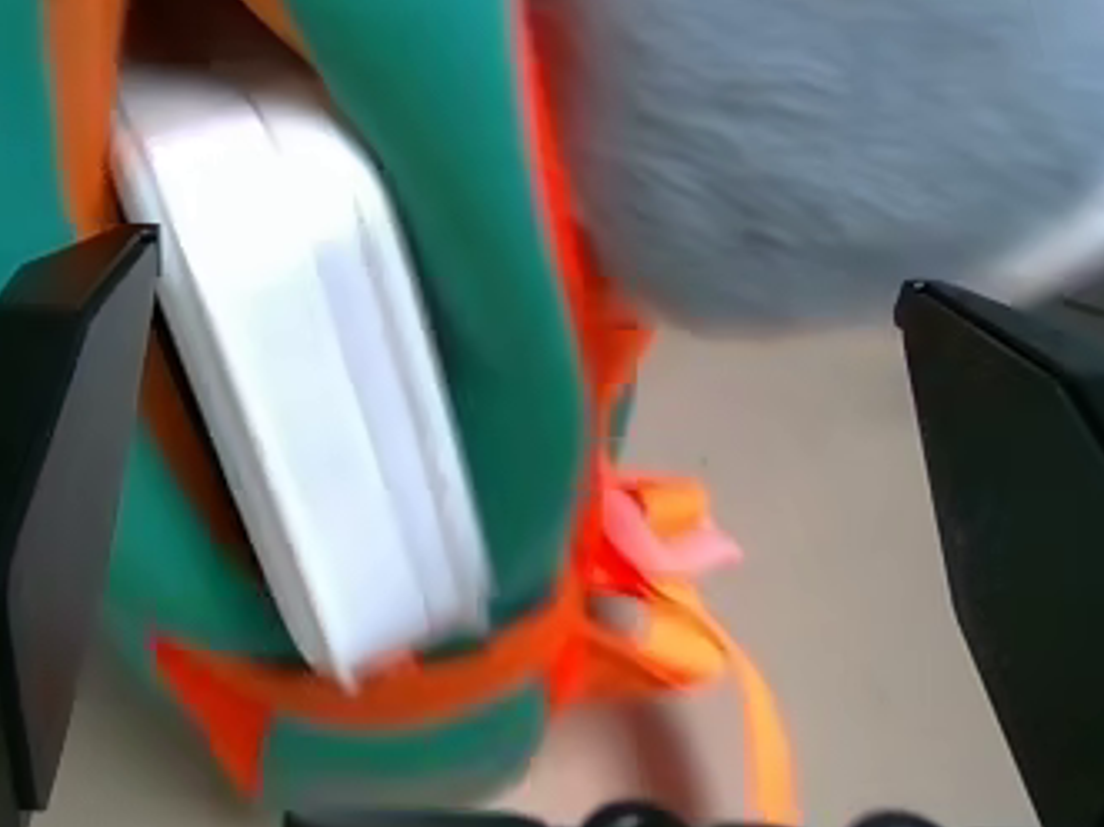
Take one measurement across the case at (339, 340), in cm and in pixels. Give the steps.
Actual size: about 2.9 cm
Edge pixels: (194, 393), (423, 310)
Size in pixels = sqrt((423 - 194)^2 + (393 - 310)^2) = 244 px
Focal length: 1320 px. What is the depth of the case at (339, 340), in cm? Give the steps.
Depth = focal length * actual size / size in pixels = 1320 * 2.9 / 244 = 15.7 cm
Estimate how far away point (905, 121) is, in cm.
14.9
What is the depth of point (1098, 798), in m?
0.09
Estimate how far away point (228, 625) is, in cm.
17.9
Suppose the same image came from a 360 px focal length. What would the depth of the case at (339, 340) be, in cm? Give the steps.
Depth = focal length * actual size / size in pixels = 360 * 2.9 / 244 = 4.3 cm
